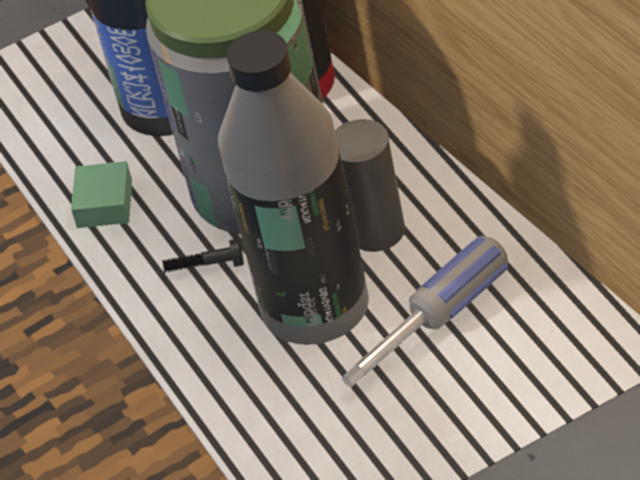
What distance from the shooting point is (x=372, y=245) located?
1.483 meters

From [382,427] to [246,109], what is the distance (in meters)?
0.183

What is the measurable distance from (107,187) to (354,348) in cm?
18.5

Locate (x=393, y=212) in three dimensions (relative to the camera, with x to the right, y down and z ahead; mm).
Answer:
(40, -15, 1472)

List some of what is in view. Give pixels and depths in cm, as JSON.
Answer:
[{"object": "screwdriver", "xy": [441, 298], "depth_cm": 142.7}, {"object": "bolt", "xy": [207, 258], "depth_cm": 148.8}]

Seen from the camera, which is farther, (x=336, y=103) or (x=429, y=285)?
(x=336, y=103)

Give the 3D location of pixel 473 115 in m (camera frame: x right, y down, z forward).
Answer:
(0.083, -0.067, 1.472)

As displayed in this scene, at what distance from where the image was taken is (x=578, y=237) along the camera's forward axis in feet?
4.725

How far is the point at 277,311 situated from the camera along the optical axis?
143.6 cm

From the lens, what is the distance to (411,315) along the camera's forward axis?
1.430 meters

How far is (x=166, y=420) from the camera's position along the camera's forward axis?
234.8 centimetres

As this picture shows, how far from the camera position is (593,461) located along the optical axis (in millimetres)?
1368

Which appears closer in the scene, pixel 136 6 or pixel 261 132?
pixel 261 132

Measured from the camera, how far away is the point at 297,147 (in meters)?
1.351

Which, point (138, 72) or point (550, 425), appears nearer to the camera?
point (550, 425)

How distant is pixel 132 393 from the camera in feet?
7.792

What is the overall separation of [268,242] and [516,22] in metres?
0.168

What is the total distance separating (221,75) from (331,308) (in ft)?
0.442
